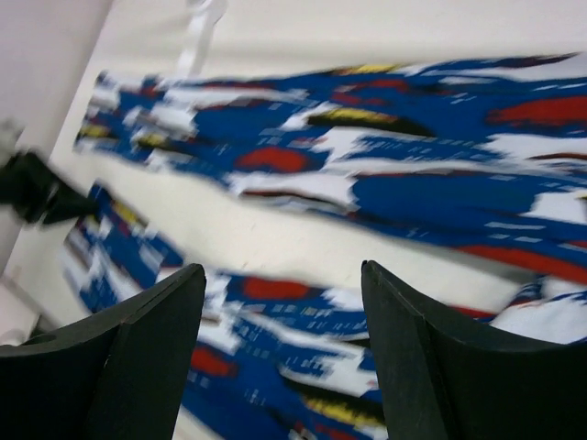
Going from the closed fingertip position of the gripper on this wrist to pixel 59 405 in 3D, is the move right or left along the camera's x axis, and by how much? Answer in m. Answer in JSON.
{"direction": "left", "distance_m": 0.034}

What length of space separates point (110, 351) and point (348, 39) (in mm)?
437

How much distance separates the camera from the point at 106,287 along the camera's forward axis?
53.2cm

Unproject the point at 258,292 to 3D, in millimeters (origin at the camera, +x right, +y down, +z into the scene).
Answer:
(-41, 78, 404)

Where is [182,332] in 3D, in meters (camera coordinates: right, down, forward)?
(-0.037, 0.036, 0.120)

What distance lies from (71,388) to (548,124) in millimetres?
368

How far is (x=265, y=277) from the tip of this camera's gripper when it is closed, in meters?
0.264

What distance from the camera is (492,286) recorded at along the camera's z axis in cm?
30.1

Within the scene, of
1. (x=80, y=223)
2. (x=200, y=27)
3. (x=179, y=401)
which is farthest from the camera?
(x=80, y=223)

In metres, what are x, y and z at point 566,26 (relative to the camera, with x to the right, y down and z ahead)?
(0.239, -0.173, 0.317)

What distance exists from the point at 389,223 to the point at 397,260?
0.042 m

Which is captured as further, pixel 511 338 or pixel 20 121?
pixel 20 121

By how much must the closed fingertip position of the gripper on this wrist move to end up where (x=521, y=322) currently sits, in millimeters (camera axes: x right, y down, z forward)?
(171, 54, 114)

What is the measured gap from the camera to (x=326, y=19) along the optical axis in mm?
446

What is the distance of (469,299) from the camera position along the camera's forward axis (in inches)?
12.11

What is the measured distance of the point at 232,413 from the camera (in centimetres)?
38.5

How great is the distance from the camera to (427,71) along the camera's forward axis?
367 mm

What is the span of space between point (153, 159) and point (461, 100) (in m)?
0.424

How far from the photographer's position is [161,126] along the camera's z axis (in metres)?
0.551

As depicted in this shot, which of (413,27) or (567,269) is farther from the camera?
(413,27)

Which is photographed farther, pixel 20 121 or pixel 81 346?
pixel 20 121

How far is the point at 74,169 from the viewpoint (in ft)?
2.116

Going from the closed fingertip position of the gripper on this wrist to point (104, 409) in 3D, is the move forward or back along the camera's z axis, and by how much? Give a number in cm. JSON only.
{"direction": "back", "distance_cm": 7.7}

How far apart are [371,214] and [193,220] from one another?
251 millimetres

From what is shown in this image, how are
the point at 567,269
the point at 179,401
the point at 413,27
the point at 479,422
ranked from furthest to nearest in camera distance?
the point at 413,27 → the point at 567,269 → the point at 179,401 → the point at 479,422

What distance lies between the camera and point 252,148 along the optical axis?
44.9 centimetres

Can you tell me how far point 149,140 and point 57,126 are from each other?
29.5 cm
